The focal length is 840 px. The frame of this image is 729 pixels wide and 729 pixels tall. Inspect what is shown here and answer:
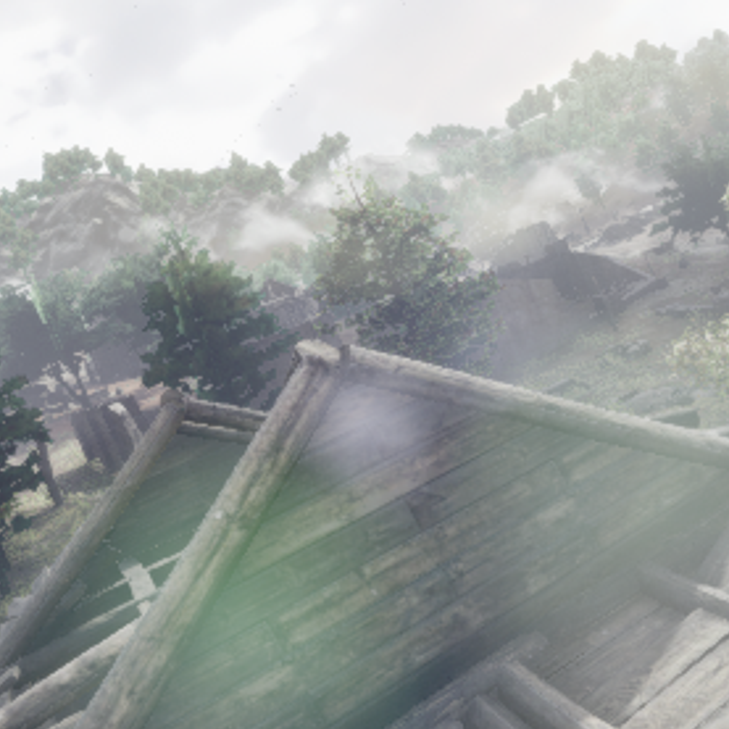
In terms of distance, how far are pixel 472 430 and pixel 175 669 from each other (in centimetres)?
314

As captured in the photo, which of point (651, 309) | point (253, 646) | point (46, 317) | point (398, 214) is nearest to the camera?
point (253, 646)

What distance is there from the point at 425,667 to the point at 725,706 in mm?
2465

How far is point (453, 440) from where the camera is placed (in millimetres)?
7699

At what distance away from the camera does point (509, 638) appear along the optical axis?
774 cm

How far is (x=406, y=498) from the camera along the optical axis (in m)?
7.52

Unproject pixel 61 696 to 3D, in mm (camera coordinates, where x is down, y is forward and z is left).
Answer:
(4217, 11546, 3811)

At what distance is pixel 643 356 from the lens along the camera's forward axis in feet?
149

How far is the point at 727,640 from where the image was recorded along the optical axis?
696 cm

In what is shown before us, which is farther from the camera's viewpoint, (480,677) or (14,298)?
(14,298)

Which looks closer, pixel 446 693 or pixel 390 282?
pixel 446 693

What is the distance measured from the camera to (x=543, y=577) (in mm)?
7939

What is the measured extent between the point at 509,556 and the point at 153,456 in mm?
9408

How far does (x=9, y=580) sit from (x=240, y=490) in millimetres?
32803

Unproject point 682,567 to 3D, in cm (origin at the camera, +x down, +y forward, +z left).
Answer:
(199, 823, -317)

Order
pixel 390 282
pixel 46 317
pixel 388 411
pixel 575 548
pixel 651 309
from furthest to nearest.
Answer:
pixel 46 317
pixel 651 309
pixel 390 282
pixel 575 548
pixel 388 411

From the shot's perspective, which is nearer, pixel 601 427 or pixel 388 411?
pixel 388 411

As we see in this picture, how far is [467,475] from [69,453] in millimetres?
57467

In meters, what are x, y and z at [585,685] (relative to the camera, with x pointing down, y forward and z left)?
(2.68, 7.13, -1.88)

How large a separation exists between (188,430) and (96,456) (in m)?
40.4

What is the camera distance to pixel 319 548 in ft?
23.7

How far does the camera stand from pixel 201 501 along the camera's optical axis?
2068 centimetres

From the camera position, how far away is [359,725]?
728 cm
